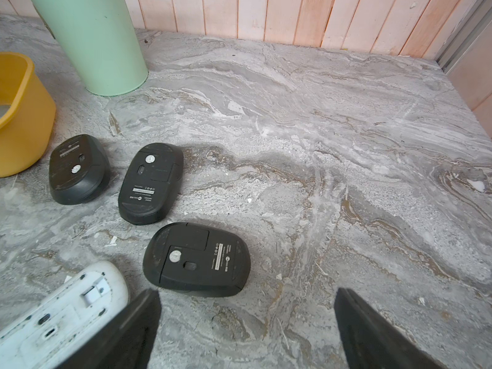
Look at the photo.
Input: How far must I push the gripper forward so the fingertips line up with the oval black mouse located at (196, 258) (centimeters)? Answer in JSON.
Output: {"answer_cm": 7.6}
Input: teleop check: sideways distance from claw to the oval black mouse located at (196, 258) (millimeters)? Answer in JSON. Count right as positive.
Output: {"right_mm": -49}
